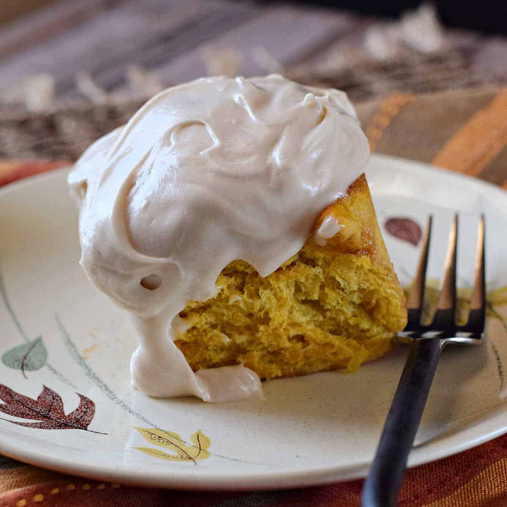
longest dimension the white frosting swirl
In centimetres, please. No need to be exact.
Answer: 9 centimetres
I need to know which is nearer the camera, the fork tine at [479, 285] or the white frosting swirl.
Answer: The white frosting swirl
